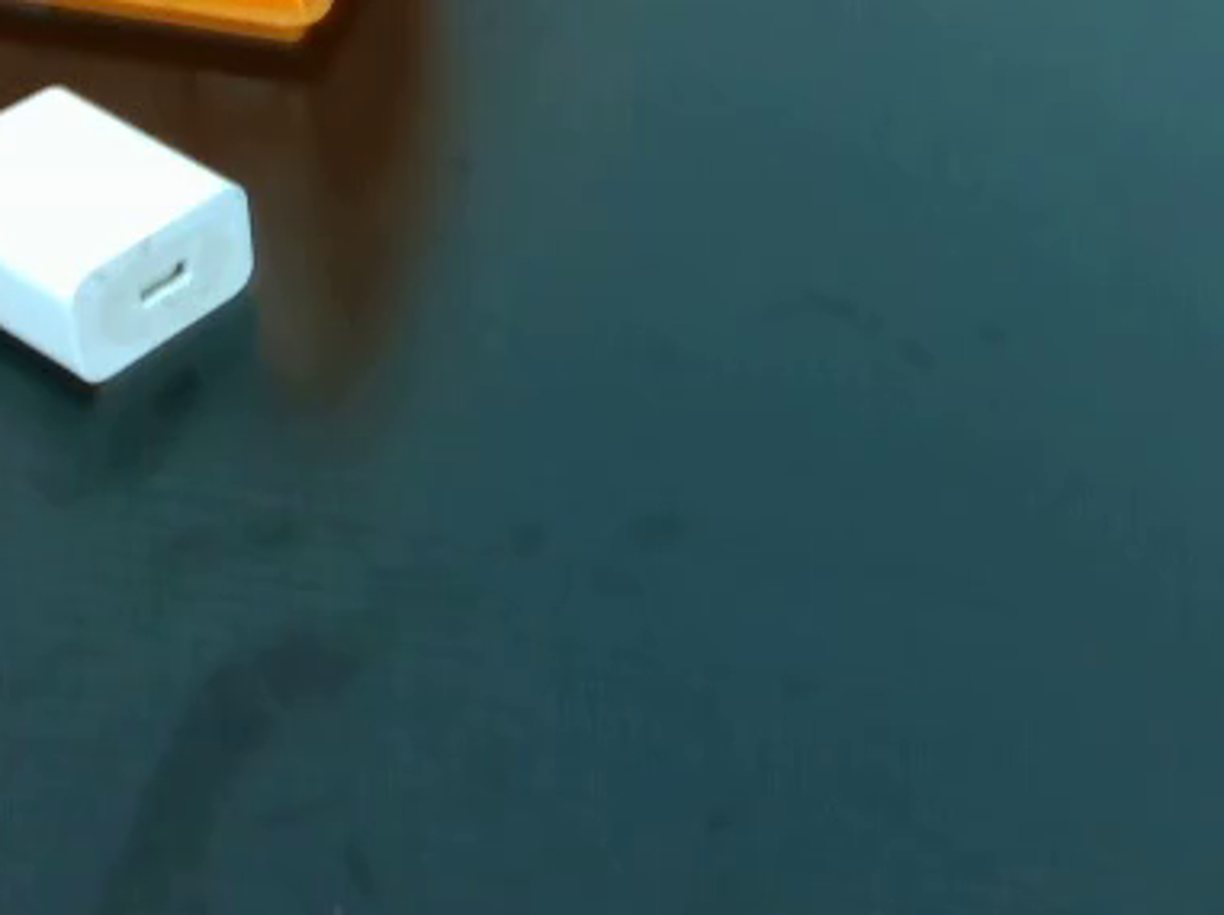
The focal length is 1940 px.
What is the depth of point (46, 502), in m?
0.37
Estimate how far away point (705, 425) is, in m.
0.41
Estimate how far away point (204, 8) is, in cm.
48.9
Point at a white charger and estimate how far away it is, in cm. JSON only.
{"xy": [81, 235], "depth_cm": 39.0}
